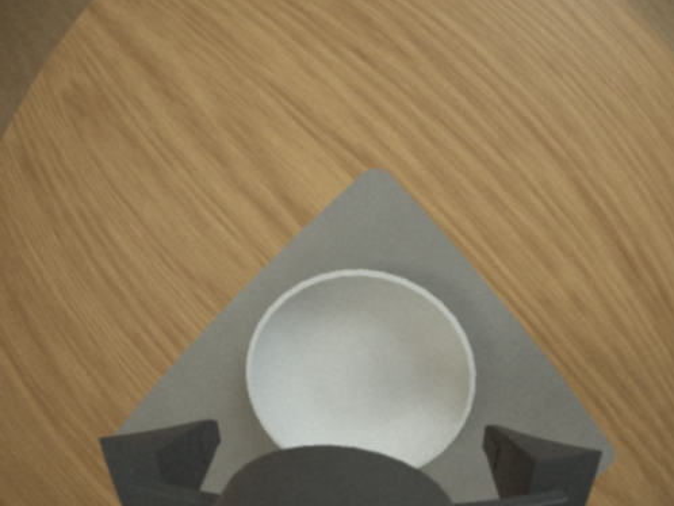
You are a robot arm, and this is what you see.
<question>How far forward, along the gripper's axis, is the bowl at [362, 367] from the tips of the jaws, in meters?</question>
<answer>0.078</answer>
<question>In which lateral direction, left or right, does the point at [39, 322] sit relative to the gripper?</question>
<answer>left</answer>
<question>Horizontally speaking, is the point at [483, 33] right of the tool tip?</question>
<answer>Yes</answer>
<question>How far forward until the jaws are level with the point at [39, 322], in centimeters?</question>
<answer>9.6</answer>
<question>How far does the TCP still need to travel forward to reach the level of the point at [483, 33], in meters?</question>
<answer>0.081</answer>
